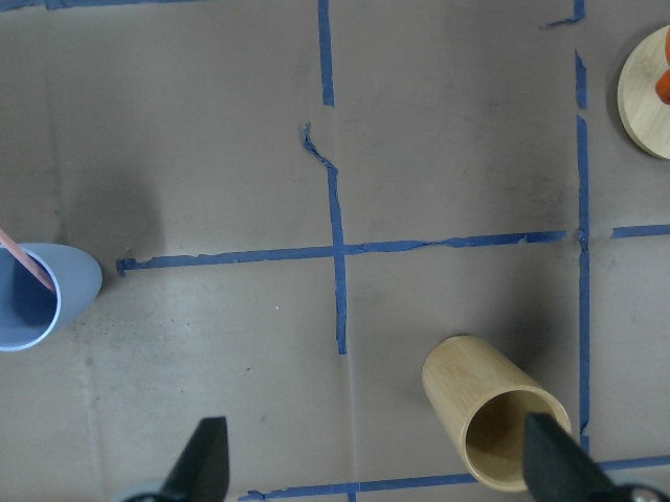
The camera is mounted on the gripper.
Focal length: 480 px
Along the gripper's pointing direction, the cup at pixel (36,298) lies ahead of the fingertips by 11 inches.
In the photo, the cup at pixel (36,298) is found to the left of the gripper.
